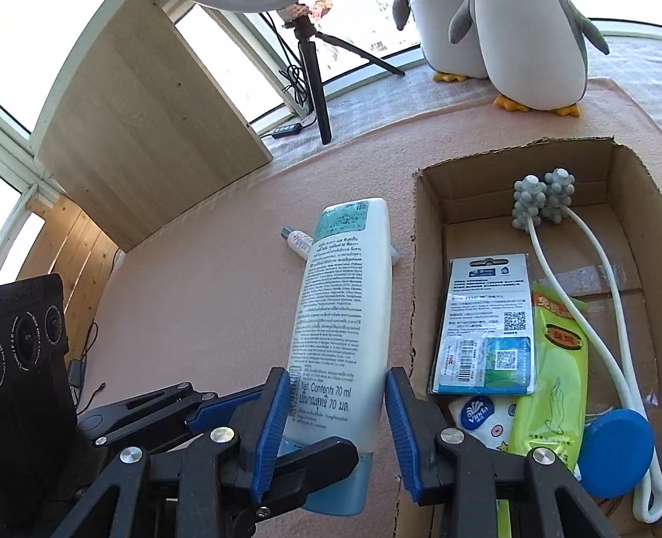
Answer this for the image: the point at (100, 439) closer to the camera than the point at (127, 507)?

No

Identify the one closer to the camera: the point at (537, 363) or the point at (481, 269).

The point at (537, 363)

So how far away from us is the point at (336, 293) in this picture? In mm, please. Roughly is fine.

Approximately 127 mm

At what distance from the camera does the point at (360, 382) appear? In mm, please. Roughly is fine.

Approximately 110 mm

